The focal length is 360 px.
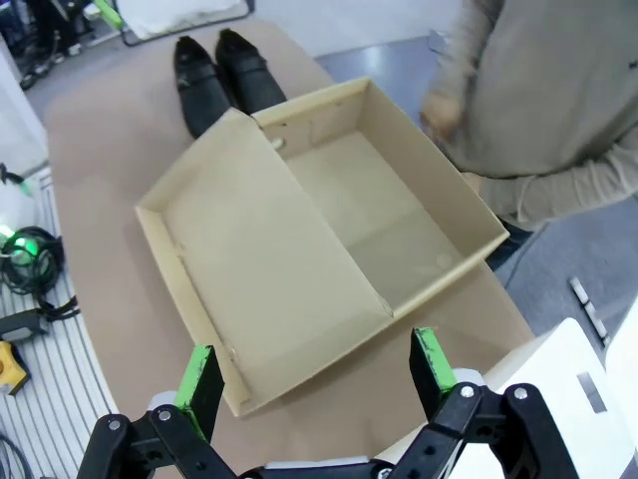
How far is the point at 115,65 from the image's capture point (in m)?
1.94

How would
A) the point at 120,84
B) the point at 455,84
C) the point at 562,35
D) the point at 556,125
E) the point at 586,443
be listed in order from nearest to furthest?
the point at 586,443 < the point at 562,35 < the point at 556,125 < the point at 455,84 < the point at 120,84

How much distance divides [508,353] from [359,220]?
0.31 meters

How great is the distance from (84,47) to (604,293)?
372.9 cm

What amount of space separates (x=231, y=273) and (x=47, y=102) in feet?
7.74

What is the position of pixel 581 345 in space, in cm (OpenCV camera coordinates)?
(33.5, 12.6, 36.3)

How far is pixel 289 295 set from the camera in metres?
0.41

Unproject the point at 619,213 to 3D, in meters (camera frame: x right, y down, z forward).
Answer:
(1.845, -0.208, 1.662)

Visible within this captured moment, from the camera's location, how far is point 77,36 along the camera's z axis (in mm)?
1915

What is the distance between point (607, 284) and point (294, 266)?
183.1 cm

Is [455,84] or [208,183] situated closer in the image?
[208,183]

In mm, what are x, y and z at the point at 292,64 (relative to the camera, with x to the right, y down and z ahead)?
(-59, -396, 715)

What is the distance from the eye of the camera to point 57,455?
1.475ft

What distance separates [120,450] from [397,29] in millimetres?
2983

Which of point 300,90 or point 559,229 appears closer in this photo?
point 300,90

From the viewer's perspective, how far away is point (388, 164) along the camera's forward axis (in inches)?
23.94

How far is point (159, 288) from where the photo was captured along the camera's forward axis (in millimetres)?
481

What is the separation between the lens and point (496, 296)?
0.52 m

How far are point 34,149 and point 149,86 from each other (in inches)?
53.87

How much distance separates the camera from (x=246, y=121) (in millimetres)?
475

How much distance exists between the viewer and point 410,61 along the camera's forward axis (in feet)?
7.29

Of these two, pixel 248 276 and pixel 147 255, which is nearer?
pixel 248 276

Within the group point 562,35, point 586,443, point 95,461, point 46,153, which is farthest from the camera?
point 46,153
